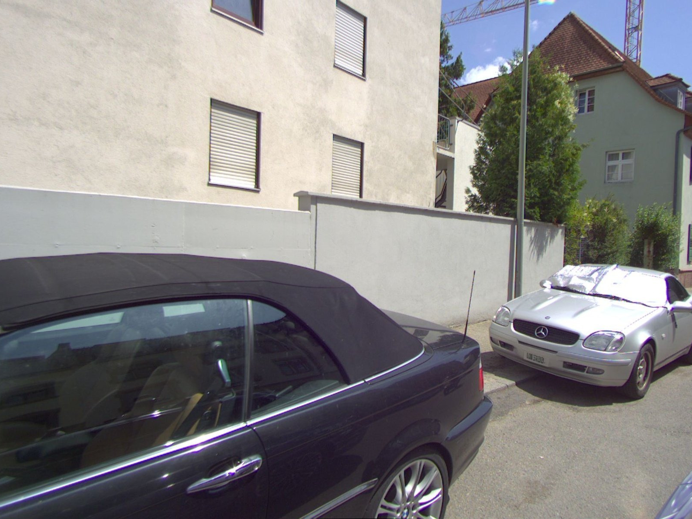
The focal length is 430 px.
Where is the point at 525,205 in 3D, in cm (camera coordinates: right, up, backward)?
(392, 112, -918)

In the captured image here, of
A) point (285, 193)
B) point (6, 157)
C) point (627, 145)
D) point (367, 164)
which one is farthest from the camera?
point (627, 145)

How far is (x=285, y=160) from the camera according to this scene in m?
8.01

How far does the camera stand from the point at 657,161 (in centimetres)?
1812

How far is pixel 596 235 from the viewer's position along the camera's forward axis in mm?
12011

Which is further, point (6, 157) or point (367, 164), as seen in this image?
point (367, 164)

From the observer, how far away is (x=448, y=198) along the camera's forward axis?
1241 centimetres

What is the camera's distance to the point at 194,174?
6.81m

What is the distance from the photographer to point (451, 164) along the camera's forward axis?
12335 mm

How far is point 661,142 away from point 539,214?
12.9m

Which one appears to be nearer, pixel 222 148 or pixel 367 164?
pixel 222 148

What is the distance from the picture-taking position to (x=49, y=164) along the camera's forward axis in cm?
549

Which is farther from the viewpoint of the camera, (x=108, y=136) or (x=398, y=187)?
(x=398, y=187)

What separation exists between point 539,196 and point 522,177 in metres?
1.09

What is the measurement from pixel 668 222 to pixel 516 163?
31.7 ft

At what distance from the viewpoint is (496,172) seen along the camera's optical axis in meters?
9.97

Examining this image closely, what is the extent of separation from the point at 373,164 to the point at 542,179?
12.4 ft

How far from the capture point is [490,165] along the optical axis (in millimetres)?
10406

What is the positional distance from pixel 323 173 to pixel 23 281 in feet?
24.8

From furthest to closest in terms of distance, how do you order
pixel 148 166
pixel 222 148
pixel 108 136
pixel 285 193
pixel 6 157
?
pixel 285 193, pixel 222 148, pixel 148 166, pixel 108 136, pixel 6 157

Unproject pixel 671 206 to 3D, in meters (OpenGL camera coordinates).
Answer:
(13.92, 2.16, -17.79)

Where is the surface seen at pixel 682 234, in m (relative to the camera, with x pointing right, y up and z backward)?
(14.15, 1.03, -17.46)

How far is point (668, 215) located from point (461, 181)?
28.1 feet
